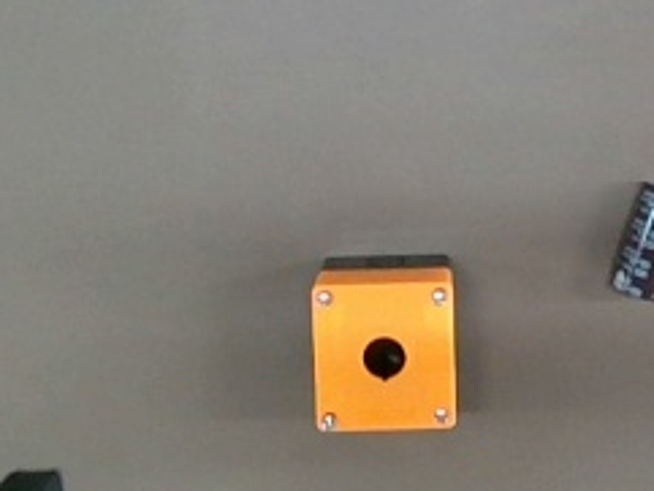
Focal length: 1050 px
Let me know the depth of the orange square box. Estimated at 53.1 centimeters.
